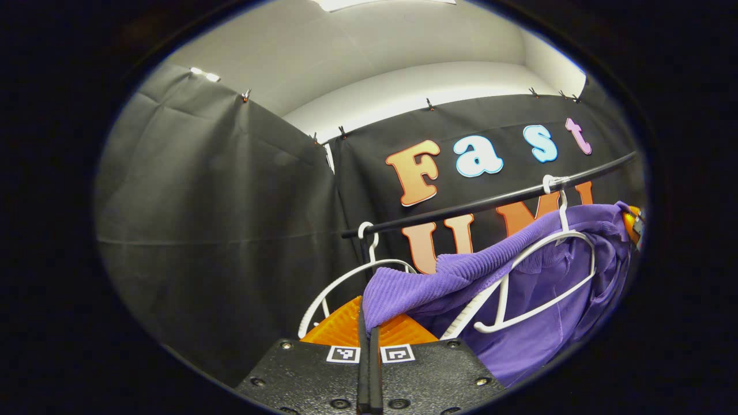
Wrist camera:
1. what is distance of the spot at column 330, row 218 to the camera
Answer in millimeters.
I'd estimate 777 mm.
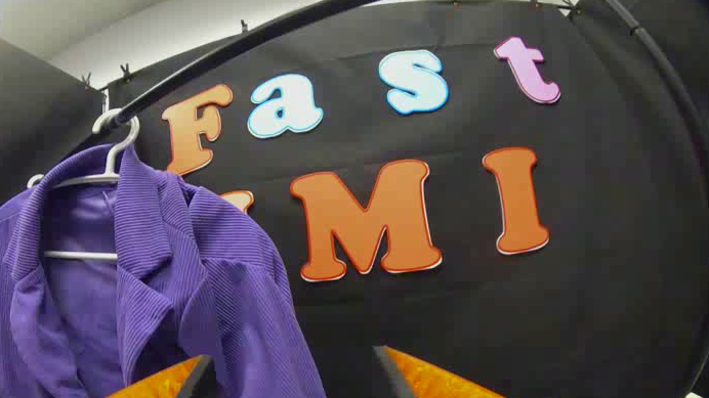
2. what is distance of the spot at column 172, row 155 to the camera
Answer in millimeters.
I'd estimate 989 mm.
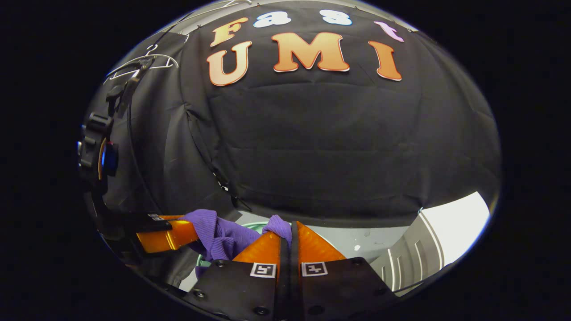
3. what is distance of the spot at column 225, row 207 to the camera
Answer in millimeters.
I'd estimate 1176 mm.
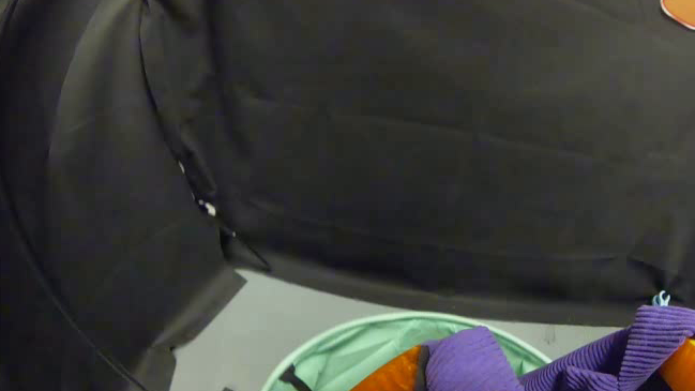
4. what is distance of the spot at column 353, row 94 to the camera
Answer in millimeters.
I'd estimate 636 mm.
